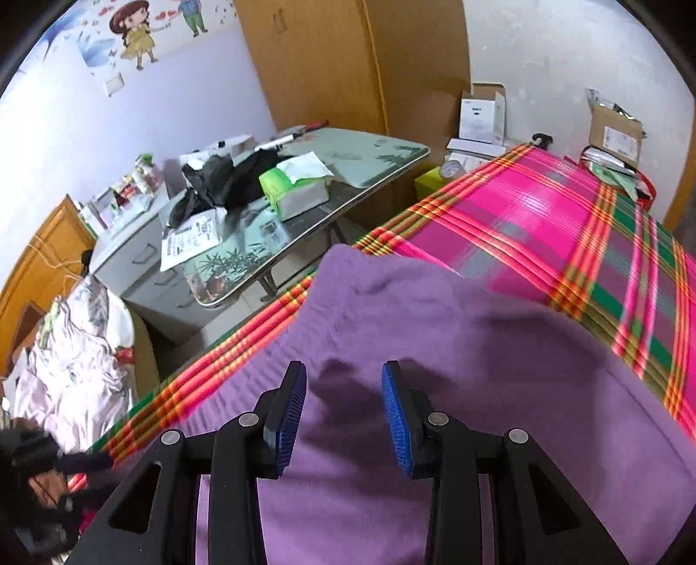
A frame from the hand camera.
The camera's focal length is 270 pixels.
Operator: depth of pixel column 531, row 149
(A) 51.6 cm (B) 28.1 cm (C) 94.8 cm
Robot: B
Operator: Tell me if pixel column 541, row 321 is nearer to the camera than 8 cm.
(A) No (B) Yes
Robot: A
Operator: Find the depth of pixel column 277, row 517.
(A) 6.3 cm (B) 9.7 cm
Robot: B
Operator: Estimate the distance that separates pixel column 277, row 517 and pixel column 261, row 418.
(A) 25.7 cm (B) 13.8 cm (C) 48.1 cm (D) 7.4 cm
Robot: D
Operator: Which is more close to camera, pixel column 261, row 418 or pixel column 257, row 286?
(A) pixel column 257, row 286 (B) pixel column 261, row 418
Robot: B
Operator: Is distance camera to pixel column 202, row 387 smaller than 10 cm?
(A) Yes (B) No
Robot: B
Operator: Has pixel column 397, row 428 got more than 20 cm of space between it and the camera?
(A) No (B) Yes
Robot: A
